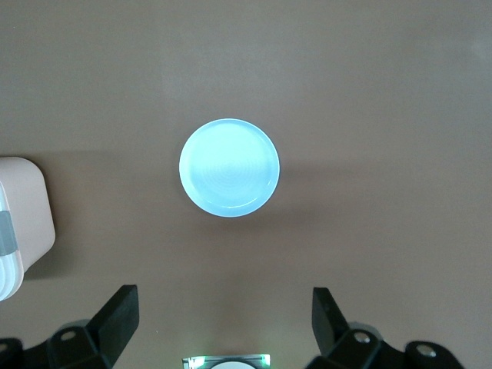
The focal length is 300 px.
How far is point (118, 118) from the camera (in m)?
0.54
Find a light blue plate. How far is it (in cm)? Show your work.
Pixel: (229, 165)
Edge pixels: (194, 132), (264, 202)
Apparent size = √((264 − 194)² + (202 − 132)²) = 99 px
True size ≈ 18.3 cm
Distance = focal length × true size / apparent size = 300 × 18.3 / 99 = 55.5 cm
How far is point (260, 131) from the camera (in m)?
0.54
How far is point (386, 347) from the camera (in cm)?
10.4
